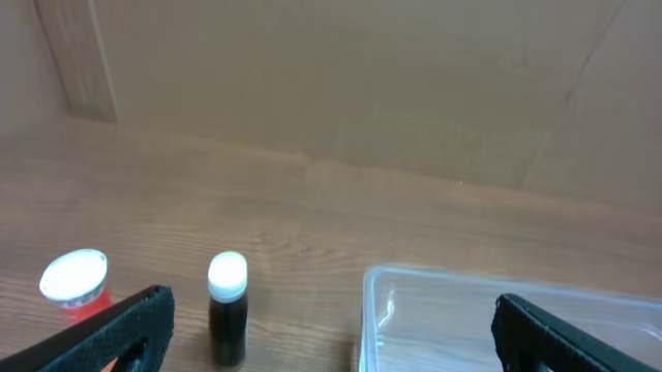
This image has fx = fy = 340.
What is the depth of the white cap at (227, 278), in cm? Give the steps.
True size ~ 4.1 cm
Opposite edges: (227, 251), (227, 302)
Size in pixels = 302 - 251 = 51 px
Distance from the camera = focal length * true size / size in pixels = 340 * 4.1 / 51 = 27.3 cm
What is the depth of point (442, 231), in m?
0.527
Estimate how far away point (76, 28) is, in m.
0.561
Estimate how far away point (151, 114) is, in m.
0.637
